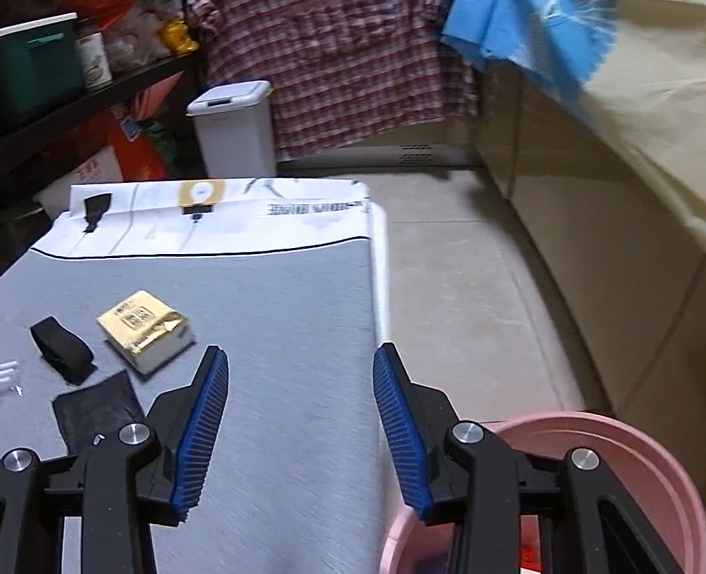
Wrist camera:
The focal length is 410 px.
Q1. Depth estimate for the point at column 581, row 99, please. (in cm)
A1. 39.3 cm

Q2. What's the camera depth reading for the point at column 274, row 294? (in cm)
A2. 34.5 cm

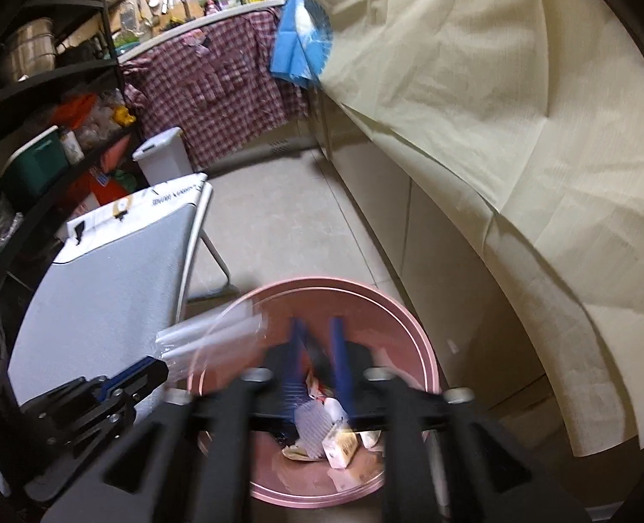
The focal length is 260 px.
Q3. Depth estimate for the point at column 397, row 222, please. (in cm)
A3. 43.7 cm

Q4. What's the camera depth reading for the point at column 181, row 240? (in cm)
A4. 32.1 cm

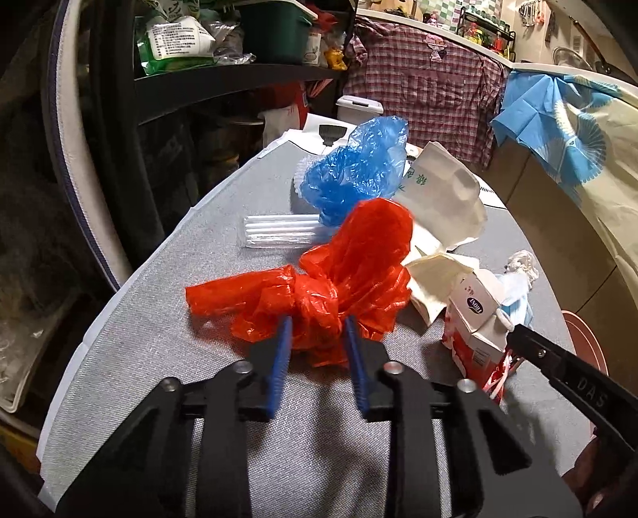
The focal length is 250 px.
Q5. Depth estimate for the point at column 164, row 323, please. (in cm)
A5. 14.2 cm

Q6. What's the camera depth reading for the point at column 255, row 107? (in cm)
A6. 49.6 cm

